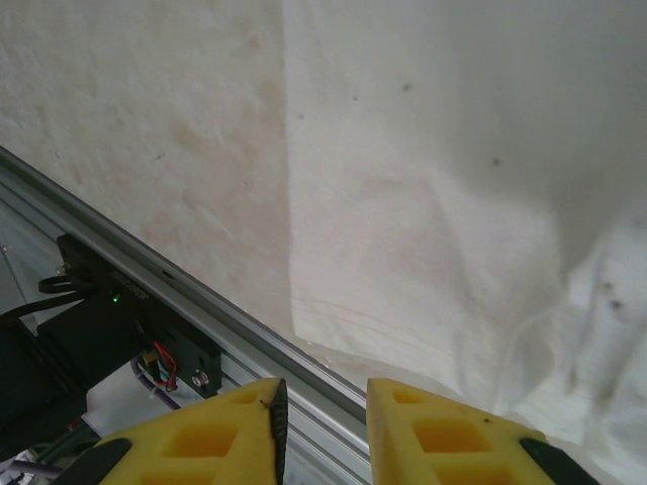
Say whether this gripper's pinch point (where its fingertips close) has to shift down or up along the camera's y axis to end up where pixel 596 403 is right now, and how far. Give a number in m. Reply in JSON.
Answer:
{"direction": "down", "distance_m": 0.020}

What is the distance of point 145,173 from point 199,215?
0.155ft

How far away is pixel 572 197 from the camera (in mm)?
113

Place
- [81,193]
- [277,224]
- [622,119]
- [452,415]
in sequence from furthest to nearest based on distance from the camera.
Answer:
[81,193], [277,224], [622,119], [452,415]

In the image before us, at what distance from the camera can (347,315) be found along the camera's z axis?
19.3 cm

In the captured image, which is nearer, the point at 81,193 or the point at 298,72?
the point at 298,72

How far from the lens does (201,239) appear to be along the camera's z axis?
9.34 inches

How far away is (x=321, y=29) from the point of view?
133mm

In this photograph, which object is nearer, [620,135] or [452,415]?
[452,415]

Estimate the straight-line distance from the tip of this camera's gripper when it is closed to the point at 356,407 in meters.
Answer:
0.148

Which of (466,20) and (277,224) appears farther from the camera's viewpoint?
(277,224)

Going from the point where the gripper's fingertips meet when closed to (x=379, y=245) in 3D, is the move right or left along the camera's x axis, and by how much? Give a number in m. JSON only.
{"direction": "right", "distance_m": 0.022}

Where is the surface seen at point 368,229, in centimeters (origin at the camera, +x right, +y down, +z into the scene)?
(1.8, -0.7, 16.2)

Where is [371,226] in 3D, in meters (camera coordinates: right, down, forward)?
(0.019, -0.008, 0.160)

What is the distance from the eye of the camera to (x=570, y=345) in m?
0.134

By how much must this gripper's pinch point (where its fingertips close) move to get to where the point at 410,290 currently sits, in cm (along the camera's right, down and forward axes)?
(3.5, -1.7, 7.0)

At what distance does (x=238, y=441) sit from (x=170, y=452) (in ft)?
0.035

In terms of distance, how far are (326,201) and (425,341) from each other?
0.074m

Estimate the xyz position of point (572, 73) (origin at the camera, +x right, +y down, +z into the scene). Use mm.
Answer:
(63, -44, 100)

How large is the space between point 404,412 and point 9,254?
61.5 centimetres

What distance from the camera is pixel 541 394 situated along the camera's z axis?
150 millimetres

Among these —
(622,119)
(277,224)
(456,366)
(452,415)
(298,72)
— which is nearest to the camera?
(452,415)

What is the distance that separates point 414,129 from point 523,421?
0.126 m

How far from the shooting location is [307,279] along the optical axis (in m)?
0.197

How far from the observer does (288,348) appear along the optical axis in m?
0.238

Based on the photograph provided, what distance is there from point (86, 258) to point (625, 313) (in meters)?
0.365

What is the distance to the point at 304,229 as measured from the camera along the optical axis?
0.183 metres
